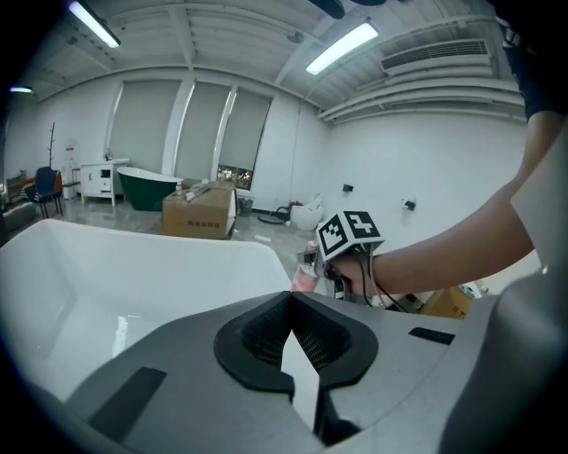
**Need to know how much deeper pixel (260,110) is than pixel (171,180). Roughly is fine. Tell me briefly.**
It's 0.6 m deeper.

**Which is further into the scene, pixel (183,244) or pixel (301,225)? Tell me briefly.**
That's pixel (301,225).

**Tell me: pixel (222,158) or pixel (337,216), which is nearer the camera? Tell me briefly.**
Pixel (337,216), I think.

